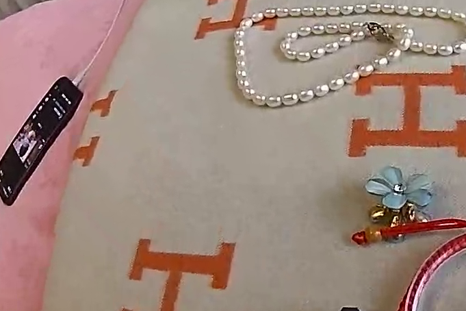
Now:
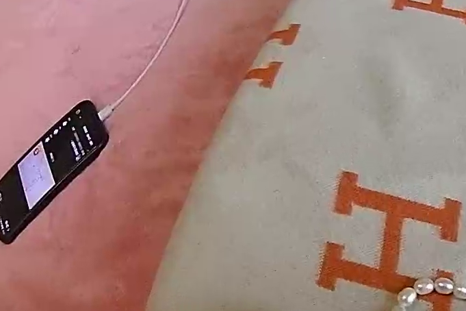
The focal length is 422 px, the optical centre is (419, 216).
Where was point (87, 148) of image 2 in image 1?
[67, 107]
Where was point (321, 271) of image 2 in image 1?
[198, 31]
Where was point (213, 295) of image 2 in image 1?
[136, 68]
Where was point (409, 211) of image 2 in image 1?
out of view
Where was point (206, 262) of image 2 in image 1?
[133, 55]
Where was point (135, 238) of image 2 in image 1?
hidden
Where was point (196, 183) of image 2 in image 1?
[129, 27]
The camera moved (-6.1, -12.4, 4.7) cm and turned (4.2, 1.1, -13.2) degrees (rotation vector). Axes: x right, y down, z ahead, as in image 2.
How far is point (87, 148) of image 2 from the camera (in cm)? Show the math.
Match in image 1: (67, 107)
Lens distortion: too large to triangulate
Depth by eye: about 29.6 cm
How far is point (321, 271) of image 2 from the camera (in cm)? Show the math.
Match in image 1: (198, 31)
Lens distortion: too large to triangulate
Depth by eye: about 13.9 cm
